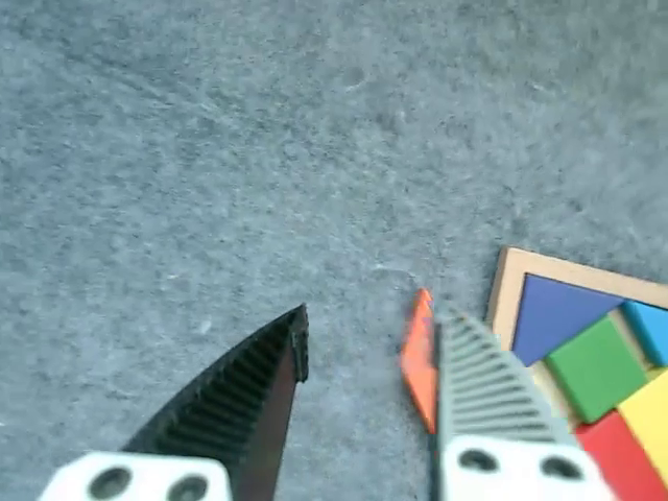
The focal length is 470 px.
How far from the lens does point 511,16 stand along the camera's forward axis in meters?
0.223

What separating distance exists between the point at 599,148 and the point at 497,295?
8.9 cm

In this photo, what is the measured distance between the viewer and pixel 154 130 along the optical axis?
0.666 feet

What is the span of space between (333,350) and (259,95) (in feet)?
0.382

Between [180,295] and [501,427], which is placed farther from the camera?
[180,295]

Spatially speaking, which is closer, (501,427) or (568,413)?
(501,427)

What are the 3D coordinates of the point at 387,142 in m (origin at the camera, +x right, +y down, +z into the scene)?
(0.024, -0.049, 0.213)

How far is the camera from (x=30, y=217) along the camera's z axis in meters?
0.196

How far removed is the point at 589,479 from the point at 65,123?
0.712 feet

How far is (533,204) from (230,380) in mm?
172

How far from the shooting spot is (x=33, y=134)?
0.198 metres

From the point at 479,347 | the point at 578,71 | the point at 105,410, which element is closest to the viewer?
the point at 479,347

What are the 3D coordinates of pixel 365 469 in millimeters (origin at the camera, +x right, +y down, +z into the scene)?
(14, 94, 204)

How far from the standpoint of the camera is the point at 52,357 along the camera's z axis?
19.4 cm

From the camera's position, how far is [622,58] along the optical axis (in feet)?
0.749

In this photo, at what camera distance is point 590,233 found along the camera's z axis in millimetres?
221

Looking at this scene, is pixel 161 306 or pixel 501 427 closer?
pixel 501 427

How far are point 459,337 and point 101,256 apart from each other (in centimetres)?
15.5

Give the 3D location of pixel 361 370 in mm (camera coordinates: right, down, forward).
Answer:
(12, 52, 206)

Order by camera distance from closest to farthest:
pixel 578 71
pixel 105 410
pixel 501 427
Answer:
pixel 501 427
pixel 105 410
pixel 578 71

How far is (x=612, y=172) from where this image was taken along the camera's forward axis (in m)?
0.224

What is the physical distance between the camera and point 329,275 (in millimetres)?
207

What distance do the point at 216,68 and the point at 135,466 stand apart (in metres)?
0.176
